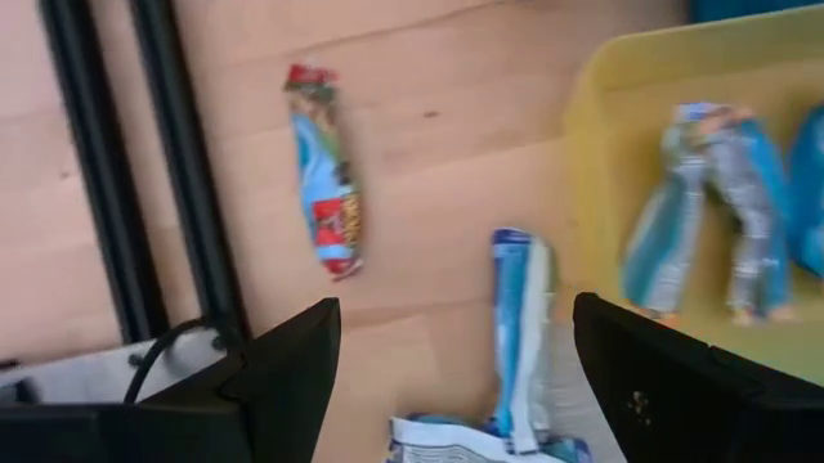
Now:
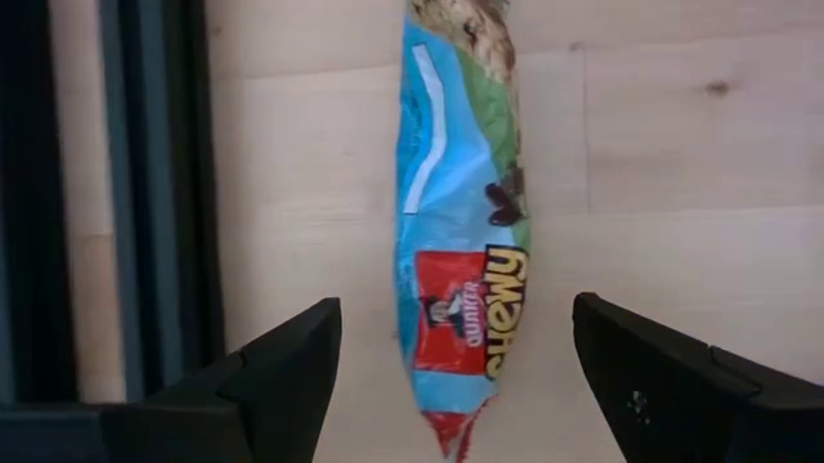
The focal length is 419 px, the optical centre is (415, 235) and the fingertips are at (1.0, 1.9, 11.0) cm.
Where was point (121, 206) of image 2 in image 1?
[181, 209]
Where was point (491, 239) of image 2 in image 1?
[341, 192]
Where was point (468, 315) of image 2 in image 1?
[336, 222]
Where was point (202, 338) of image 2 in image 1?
[227, 268]
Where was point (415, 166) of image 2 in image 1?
[306, 166]
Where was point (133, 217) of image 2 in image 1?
[187, 214]
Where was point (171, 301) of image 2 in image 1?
[211, 251]
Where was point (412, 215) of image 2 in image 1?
[307, 187]
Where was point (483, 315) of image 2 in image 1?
[342, 221]
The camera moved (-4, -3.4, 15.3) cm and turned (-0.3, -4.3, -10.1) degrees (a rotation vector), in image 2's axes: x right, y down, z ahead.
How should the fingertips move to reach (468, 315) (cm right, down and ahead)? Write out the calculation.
Match in image 1: (336, 222)
Lens distortion: small
Corrected for the turn = (336, 222) rotated by (0.3, 4.3, 10.1) degrees = (372, 209)
Parallax in y = 209 - 315 = -106 px
Pixels from centre = 209 - 235 = -26 px
Depth = (focal length · move down - pixels from centre · move ahead) / parallax = (419 · (-3.4) - (-26) · 15.3) / (-106) = (-1424.6 - (-397.8)) / (-106) = -1026.8 / (-106) = 9.7 cm
Right of the camera = (x - centre x) · depth / focal length = (468 - 415) · 9.7 / 419 = 1.2 cm
Down from the camera = (y - centre y) · depth / focal length = (315 - 235) · 9.7 / 419 = 1.9 cm
From the fingertips = (right, down, depth) - fingertips = (1.2, 1.9, 9.7) - (1.0, 1.9, 11.0) = (0.2, 0.0, -1.3) cm
Would the fingertips close on that exact spot? yes
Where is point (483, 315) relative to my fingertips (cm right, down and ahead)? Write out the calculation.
Match in image 1: (342, 221)
Lens distortion: small
Corrected for the turn = (342, 221) rotated by (0.3, 4.3, 10.1) degrees = (378, 209)
Parallax in y = 209 - 315 = -106 px
Pixels from centre = 209 - 235 = -26 px
Depth = (focal length · move down - pixels from centre · move ahead) / parallax = (419 · (-3.4) - (-26) · 15.3) / (-106) = (-1424.6 - (-397.8)) / (-106) = -1026.8 / (-106) = 9.7 cm
Right of the camera = (x - centre x) · depth / focal length = (483 - 415) · 9.7 / 419 = 1.6 cm
Down from the camera = (y - centre y) · depth / focal length = (315 - 235) · 9.7 / 419 = 1.9 cm
From the fingertips = (right, down, depth) - fingertips = (1.6, 1.9, 9.7) - (1.0, 1.9, 11.0) = (0.6, 0.0, -1.3) cm
Would the fingertips close on that exact spot? yes
